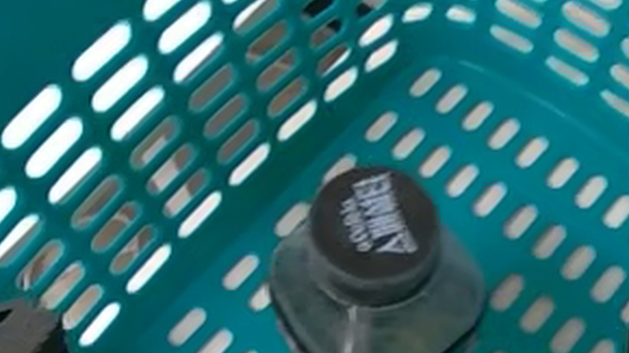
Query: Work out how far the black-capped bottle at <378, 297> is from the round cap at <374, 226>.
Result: Around 0.8 inches, point to point.
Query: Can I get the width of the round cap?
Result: 1.5 inches or so.
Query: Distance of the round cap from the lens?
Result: 9.7 inches from the camera.
